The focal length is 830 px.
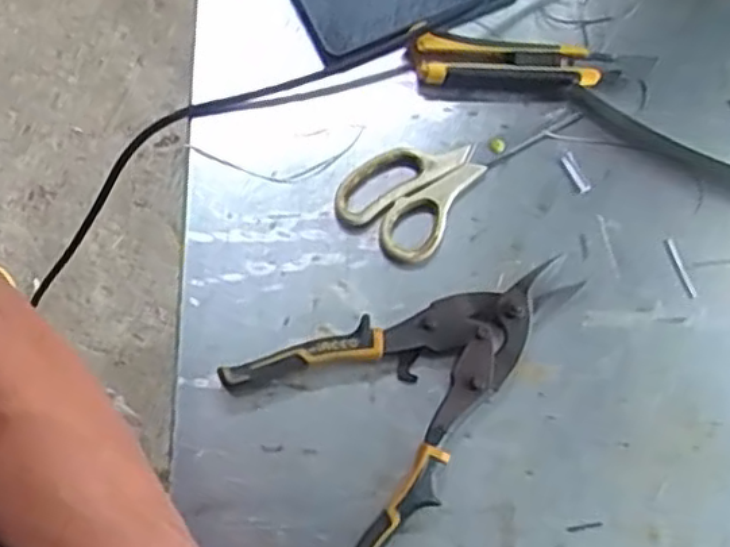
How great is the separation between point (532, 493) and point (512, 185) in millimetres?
210

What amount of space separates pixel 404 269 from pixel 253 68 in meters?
0.195

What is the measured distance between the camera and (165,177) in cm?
136.6

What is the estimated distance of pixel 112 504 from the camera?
345 millimetres

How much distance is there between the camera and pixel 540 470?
21.02 inches

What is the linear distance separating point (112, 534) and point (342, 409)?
0.214m

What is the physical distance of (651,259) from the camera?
1.902 feet

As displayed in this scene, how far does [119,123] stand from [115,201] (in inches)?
5.75

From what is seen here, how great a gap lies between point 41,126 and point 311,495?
43.57 inches

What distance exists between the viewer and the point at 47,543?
0.342m

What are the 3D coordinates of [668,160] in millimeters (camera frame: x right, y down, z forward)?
(213, -79, 596)

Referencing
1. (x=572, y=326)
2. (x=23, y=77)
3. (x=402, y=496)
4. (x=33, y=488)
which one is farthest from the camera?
(x=23, y=77)

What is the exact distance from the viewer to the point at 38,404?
345 millimetres

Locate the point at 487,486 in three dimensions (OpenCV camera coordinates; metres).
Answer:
(0.078, 0.136, 0.529)

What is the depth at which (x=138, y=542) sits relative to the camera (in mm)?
343

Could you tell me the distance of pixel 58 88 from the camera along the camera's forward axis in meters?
1.429

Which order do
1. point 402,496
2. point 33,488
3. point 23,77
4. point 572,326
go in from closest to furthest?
point 33,488 → point 402,496 → point 572,326 → point 23,77

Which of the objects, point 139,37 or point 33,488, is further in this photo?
point 139,37

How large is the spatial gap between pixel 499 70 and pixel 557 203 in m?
0.103

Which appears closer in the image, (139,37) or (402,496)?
(402,496)

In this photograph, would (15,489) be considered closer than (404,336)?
Yes

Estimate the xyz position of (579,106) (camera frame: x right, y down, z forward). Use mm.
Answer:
(153, -119, 604)

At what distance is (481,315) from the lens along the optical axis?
0.542m
